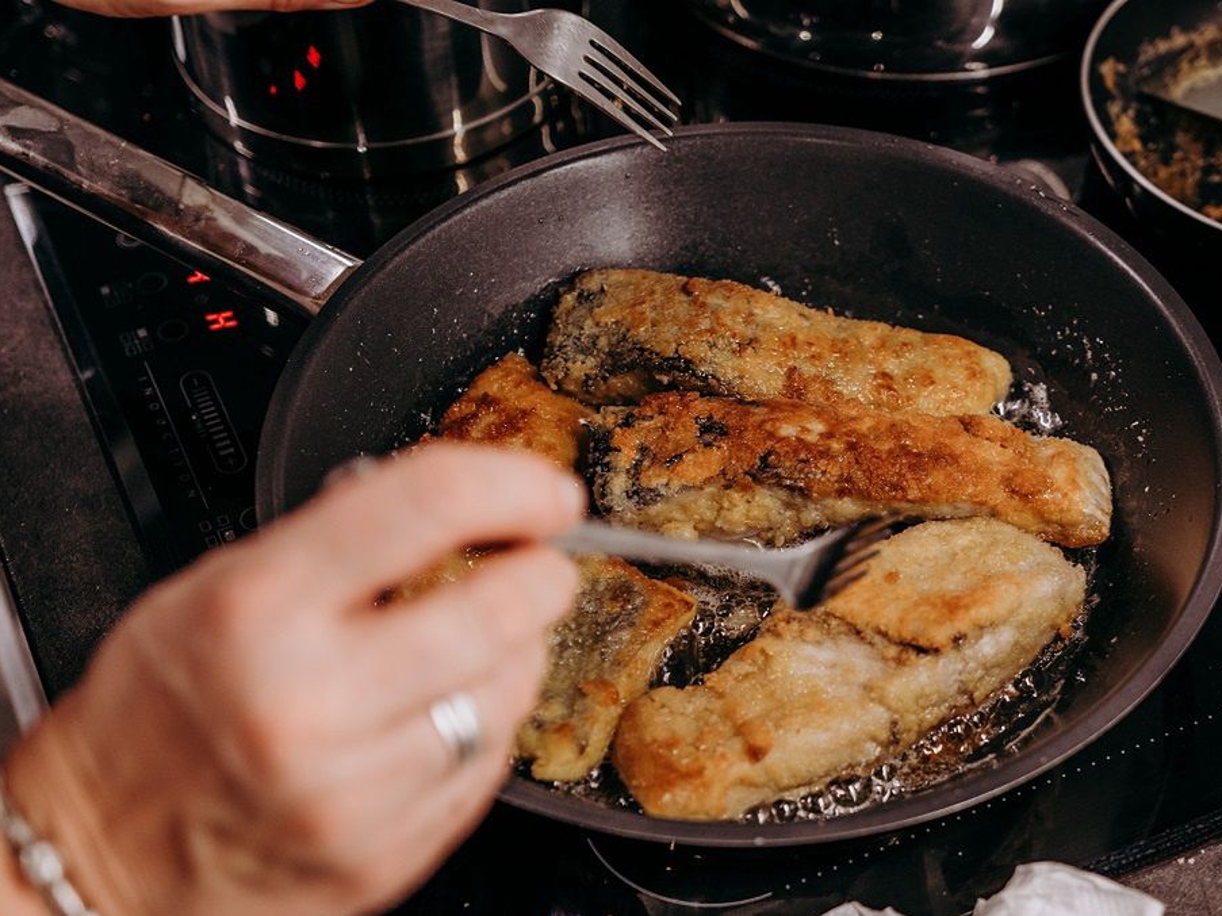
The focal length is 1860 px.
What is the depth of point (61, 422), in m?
0.613
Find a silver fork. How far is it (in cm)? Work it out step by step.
Position in the image: (743, 558)
Edges: (551, 544), (876, 554)
Size in pixels = √((876 - 551)² + (554 - 544)²) = 325 px
True size ≈ 8.8 cm
Depth = focal length · true size / size in pixels = 1860 · 8.8 / 325 = 50.4 cm
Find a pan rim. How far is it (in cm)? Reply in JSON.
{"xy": [956, 788], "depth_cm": 47.0}
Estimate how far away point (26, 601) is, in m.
0.569
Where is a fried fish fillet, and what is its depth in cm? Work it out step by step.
Position in the image: (836, 468)
Edges: (589, 453), (1104, 482)
Size in pixels = √((1104 - 589)² + (482 - 453)²) = 516 px
True size ≈ 16.2 cm
Depth = focal length · true size / size in pixels = 1860 · 16.2 / 516 = 58.4 cm
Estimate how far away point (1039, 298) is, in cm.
61.9
